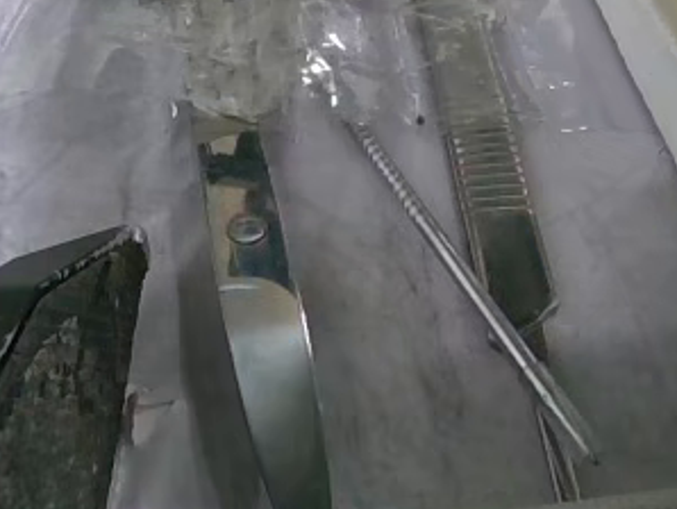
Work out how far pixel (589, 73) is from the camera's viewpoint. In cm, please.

12.5 centimeters.

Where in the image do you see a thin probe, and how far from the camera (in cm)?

(466, 280), 10.4 centimeters

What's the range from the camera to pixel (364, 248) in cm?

10.7 centimeters.

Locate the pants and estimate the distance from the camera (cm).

This photo doesn't show any pants.

